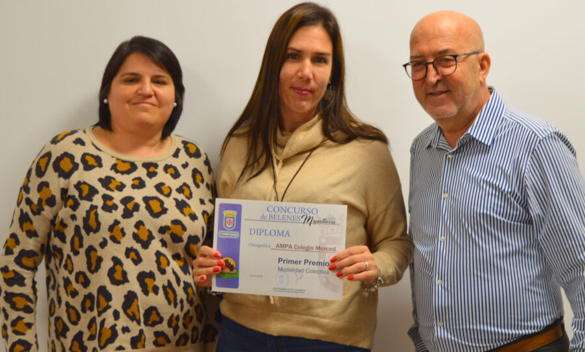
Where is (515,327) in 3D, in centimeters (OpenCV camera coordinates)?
(65, 44, 154)

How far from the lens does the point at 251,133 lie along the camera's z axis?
2032 mm

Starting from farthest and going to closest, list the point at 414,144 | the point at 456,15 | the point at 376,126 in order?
the point at 376,126
the point at 414,144
the point at 456,15

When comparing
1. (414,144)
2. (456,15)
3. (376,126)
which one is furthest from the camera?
(376,126)

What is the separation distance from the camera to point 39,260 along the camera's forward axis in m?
1.96

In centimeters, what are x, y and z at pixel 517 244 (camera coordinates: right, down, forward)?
(66, 20, 154)

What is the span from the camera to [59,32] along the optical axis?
2319 mm

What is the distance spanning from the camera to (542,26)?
2166 millimetres

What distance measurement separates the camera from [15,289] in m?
1.90

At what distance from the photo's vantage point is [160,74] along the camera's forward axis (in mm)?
2003

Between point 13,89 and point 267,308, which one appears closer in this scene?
point 267,308

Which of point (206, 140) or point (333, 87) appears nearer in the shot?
point (333, 87)

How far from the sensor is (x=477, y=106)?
1645 mm

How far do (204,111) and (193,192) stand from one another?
467mm

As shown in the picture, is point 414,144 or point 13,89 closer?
point 414,144

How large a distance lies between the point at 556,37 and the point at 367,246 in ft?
3.99

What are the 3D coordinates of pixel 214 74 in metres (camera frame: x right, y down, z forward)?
(-0.34, -0.44, 2.32)

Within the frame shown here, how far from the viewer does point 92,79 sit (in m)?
2.34

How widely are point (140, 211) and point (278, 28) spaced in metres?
0.81

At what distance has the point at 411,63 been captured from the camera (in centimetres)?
170

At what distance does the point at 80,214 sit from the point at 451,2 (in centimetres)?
167

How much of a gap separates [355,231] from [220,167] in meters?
0.60

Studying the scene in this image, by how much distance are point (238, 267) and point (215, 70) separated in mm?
952
